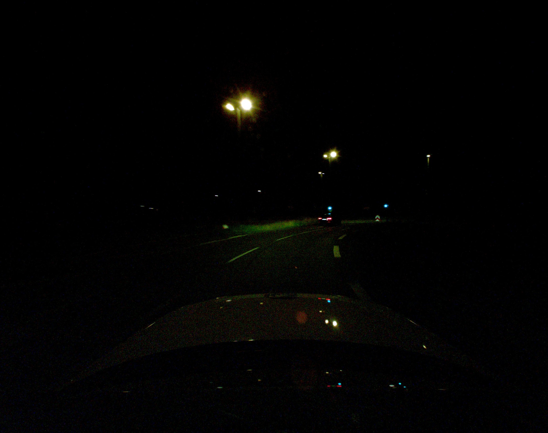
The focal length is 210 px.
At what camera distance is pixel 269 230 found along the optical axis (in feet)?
60.7

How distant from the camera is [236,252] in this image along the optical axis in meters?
8.23

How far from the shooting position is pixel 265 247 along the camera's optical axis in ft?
31.3

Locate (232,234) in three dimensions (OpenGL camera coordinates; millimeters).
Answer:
(-3522, -1469, -16001)

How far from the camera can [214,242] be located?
11068mm

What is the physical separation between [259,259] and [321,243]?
15.9 ft

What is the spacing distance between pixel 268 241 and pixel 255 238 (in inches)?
63.8

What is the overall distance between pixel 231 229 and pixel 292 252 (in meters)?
8.83

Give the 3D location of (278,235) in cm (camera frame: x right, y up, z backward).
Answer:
(4, -147, -1502)

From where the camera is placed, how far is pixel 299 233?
1643cm

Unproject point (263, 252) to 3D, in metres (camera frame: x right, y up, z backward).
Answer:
(-0.59, -1.48, -8.22)

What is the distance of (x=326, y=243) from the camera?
11.2m

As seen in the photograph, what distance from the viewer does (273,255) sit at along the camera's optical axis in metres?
7.70

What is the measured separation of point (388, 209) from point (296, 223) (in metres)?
39.0

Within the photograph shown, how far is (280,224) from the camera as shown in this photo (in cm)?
2131

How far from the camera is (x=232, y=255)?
756cm
